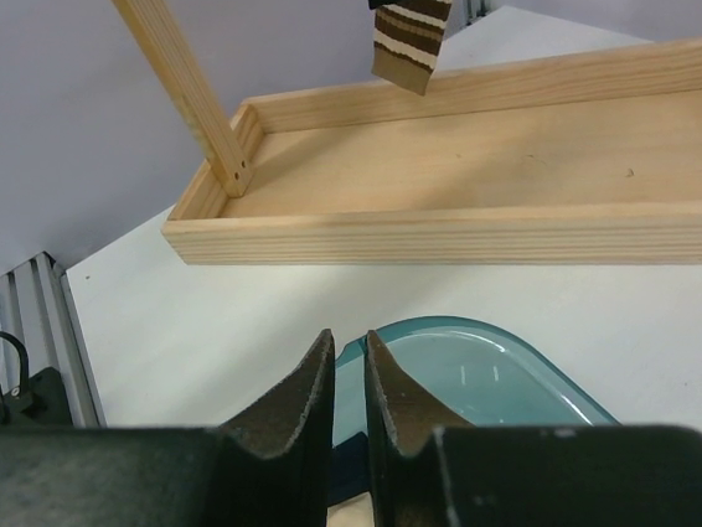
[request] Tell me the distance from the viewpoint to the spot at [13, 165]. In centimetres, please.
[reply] roughly 55.2 centimeters
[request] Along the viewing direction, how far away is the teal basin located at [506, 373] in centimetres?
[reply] roughly 26.8 centimeters
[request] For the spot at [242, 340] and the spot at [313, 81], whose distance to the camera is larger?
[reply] the spot at [313, 81]
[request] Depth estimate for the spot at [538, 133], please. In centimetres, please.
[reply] roughly 49.8 centimeters
